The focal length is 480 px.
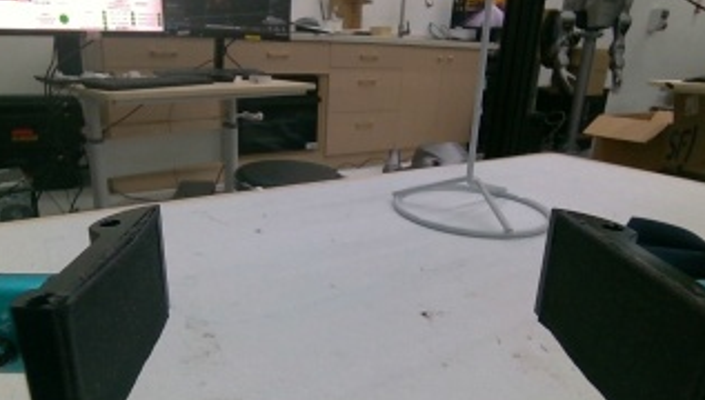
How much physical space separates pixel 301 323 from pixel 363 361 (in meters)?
0.042

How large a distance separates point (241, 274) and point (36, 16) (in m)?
1.511

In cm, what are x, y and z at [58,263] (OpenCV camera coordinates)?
(-19.1, 4.1, 29.6)

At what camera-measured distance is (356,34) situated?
2.897 meters

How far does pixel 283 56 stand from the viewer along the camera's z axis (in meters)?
2.678

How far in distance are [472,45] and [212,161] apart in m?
2.059

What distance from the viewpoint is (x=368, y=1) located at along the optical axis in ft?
10.137

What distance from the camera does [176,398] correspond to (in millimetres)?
189

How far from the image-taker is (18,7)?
1.328 m

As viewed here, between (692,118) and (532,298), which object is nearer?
(532,298)

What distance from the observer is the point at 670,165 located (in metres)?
1.989

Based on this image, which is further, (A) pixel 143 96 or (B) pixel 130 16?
(B) pixel 130 16

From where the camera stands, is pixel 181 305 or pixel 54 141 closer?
pixel 181 305

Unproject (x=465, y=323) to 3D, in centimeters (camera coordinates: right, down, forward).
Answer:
(6.0, 6.6, 26.3)

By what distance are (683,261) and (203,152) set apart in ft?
6.319

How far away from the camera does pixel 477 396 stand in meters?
0.207

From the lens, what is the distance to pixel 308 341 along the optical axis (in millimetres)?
236

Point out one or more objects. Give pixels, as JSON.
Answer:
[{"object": "bow tie", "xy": [688, 243]}]
